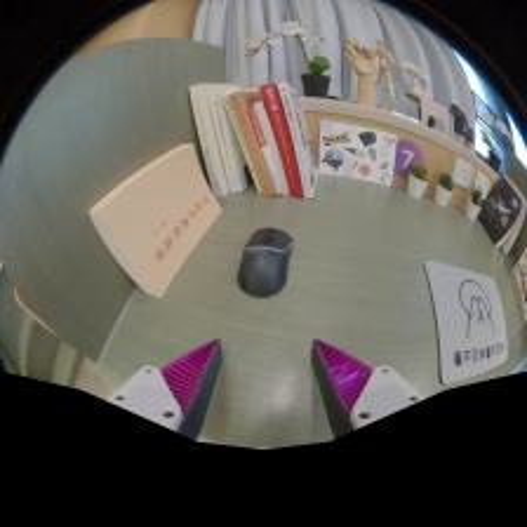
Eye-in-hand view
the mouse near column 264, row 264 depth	9 in
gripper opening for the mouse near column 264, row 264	2 in
